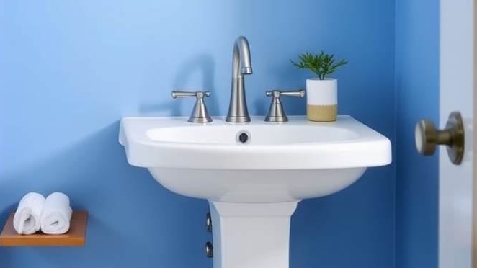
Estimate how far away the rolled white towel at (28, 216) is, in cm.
236.7
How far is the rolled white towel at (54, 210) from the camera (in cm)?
235.7
